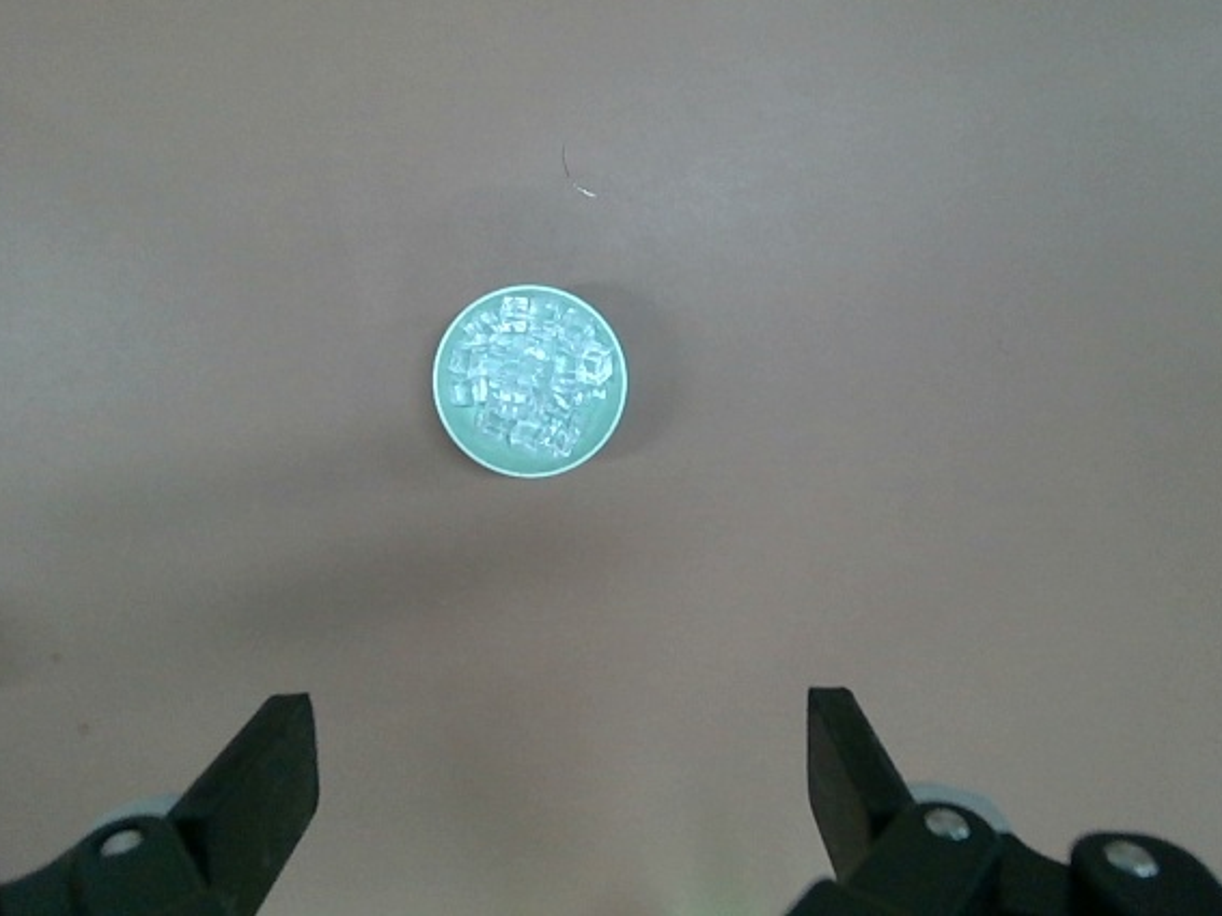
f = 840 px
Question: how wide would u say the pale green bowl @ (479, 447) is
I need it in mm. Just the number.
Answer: 133

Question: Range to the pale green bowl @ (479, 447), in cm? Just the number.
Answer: 58.7

